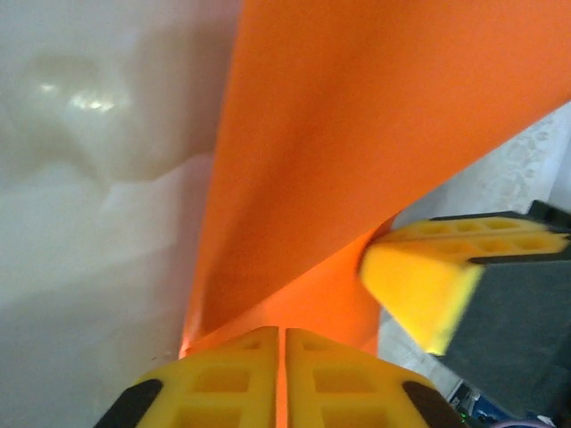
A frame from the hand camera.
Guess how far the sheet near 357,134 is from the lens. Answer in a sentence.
The camera sees the sheet near 357,134 at a depth of 9.7 centimeters.

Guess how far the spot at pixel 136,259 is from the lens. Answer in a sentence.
The camera sees the spot at pixel 136,259 at a depth of 6.7 centimeters.

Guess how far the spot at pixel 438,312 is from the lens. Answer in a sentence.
The camera sees the spot at pixel 438,312 at a depth of 10.8 centimeters.

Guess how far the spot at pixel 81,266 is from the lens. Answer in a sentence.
The camera sees the spot at pixel 81,266 at a depth of 6.0 centimeters.

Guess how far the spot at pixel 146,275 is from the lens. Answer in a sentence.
The camera sees the spot at pixel 146,275 at a depth of 7.0 centimeters.

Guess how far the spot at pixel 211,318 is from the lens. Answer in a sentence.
The camera sees the spot at pixel 211,318 at a depth of 8.4 centimeters.

